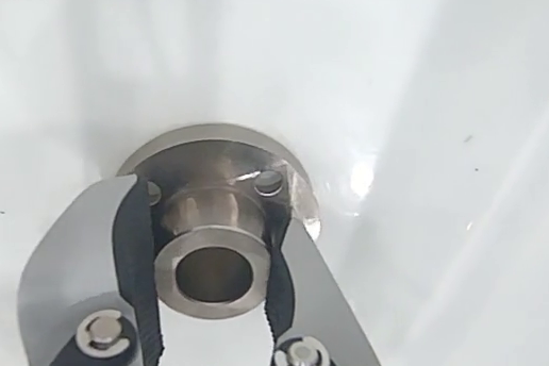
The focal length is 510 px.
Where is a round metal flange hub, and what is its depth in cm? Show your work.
Pixel: (216, 180)
Edges: (198, 126), (255, 305)
Apparent size = √((255 - 198)² + (305 - 126)²) = 188 px
Actual size ≈ 4.7 cm
Distance = focal length · actual size / apparent size = 510 · 4.7 / 188 = 12.8 cm
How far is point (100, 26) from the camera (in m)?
0.106
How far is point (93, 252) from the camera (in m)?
0.102
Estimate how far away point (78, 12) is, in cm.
10.5
